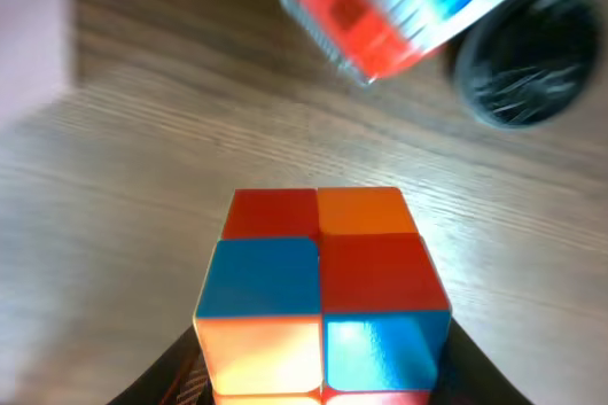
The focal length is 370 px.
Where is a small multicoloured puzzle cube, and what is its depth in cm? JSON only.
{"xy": [322, 316], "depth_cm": 6.9}
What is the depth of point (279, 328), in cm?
6.9
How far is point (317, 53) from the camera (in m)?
0.16
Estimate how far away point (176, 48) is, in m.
0.15
